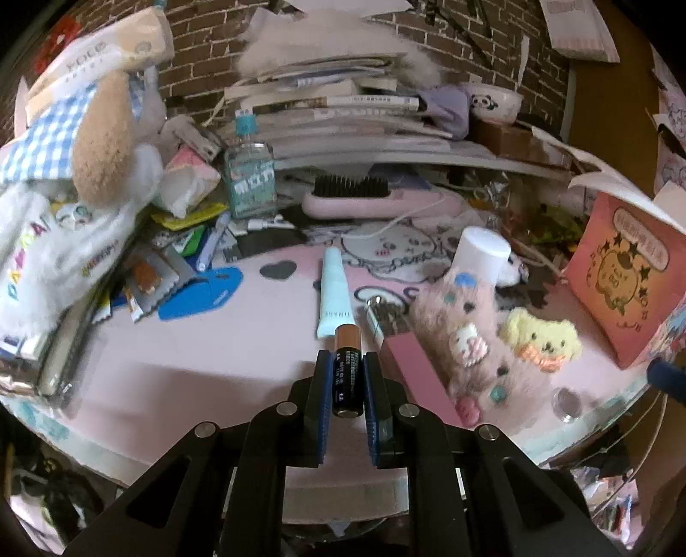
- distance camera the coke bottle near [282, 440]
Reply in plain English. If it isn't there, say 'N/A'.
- N/A
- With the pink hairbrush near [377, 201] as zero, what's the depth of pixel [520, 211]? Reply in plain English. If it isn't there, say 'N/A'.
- About 3.0 inches further away.
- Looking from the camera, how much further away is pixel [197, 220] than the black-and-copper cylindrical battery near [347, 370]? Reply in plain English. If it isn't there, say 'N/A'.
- 4.5 inches.
